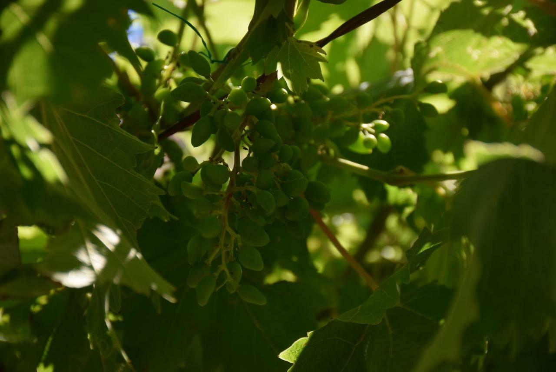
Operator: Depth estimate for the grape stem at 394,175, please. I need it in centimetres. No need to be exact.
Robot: Maybe 36 centimetres.
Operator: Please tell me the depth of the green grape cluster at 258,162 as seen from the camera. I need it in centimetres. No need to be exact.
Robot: Looks like 30 centimetres.
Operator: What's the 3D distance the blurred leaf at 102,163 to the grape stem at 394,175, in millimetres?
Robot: Approximately 139 millimetres.
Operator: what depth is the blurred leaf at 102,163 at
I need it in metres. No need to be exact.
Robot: Maybe 0.29 metres.
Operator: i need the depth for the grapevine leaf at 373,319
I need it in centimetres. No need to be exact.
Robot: 28 centimetres from the camera.
